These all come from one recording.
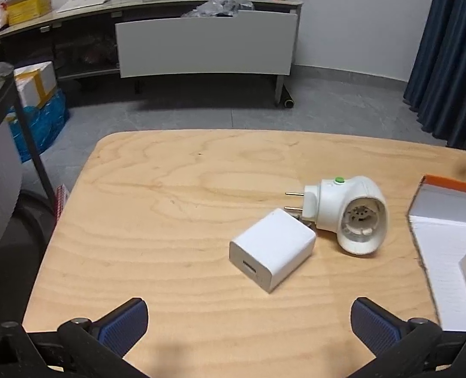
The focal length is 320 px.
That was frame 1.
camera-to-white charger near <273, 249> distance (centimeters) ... 21.1
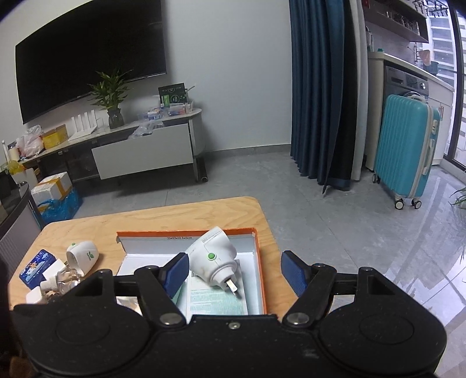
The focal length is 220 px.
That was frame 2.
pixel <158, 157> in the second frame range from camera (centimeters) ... 114.9
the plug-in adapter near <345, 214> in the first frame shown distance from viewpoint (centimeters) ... 22.7
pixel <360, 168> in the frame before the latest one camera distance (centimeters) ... 33.3
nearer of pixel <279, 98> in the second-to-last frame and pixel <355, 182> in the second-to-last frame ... pixel <355, 182> in the second-to-last frame
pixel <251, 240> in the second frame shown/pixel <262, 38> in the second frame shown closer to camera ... pixel <251, 240> in the second frame shown
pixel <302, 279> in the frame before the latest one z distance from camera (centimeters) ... 22.2
